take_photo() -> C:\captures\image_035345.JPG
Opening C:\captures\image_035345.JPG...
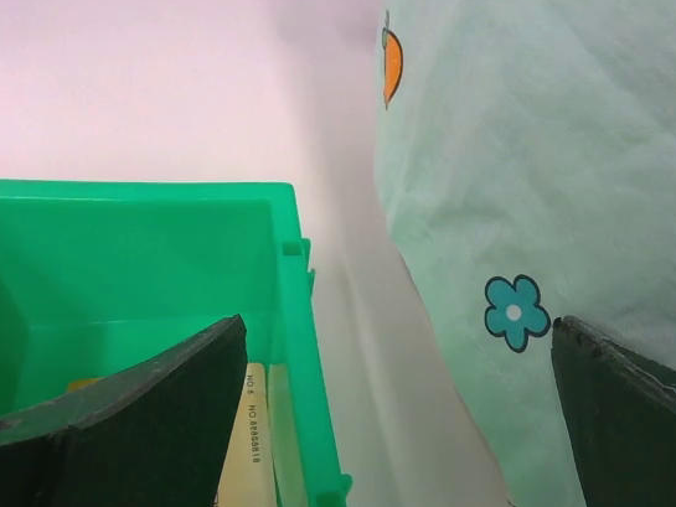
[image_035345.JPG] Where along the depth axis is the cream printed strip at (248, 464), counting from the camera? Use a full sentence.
Seen from the camera, the cream printed strip at (248, 464) lies at a depth of 21.3 centimeters.
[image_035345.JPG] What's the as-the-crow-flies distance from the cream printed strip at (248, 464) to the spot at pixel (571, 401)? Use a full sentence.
The direct distance between the cream printed strip at (248, 464) and the spot at pixel (571, 401) works out to 13.6 centimeters.
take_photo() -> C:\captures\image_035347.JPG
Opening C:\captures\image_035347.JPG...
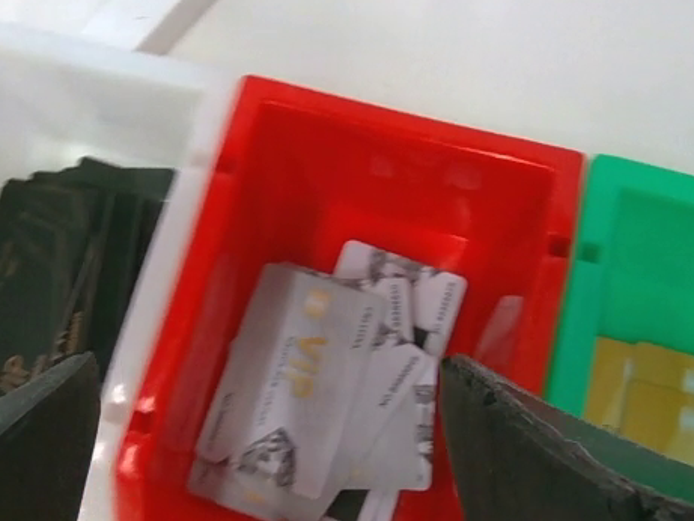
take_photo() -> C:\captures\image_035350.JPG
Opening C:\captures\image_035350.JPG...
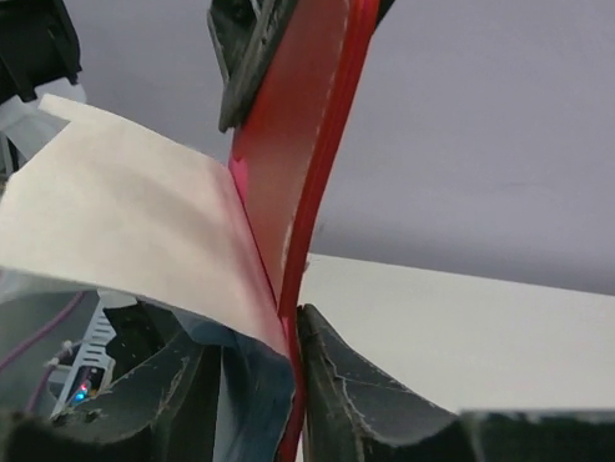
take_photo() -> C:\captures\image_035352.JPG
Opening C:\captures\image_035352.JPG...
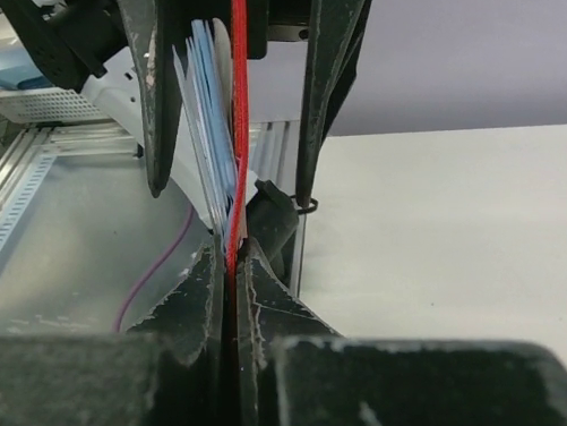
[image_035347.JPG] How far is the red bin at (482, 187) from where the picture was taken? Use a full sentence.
The red bin at (482, 187) is at a depth of 24.6 centimeters.
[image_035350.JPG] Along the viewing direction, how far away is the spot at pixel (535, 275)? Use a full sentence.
The z-distance from the camera to the spot at pixel (535, 275) is 89.1 centimeters.
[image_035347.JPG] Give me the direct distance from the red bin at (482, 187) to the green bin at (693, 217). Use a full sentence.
The Euclidean distance from the red bin at (482, 187) to the green bin at (693, 217) measures 6.9 centimeters.
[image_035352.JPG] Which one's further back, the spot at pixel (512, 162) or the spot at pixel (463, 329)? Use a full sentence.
Comparing the spot at pixel (512, 162) with the spot at pixel (463, 329), the object at greater depth is the spot at pixel (512, 162).
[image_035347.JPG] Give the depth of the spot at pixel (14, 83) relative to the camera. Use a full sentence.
From where the picture was taken, the spot at pixel (14, 83) is about 25.1 centimeters away.
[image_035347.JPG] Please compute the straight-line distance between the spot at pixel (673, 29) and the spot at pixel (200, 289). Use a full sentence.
Between the spot at pixel (673, 29) and the spot at pixel (200, 289), the distance is 27.0 centimeters.
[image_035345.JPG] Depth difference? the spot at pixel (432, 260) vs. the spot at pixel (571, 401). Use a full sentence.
The depth gap between the spot at pixel (571, 401) and the farther spot at pixel (432, 260) is 7.3 centimeters.
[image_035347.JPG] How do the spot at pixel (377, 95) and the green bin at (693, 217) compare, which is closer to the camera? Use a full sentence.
In the comparison between the spot at pixel (377, 95) and the green bin at (693, 217), the closer to the camera is the green bin at (693, 217).
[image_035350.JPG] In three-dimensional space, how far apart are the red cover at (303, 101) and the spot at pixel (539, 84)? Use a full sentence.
The red cover at (303, 101) and the spot at pixel (539, 84) are 68.2 centimeters apart.
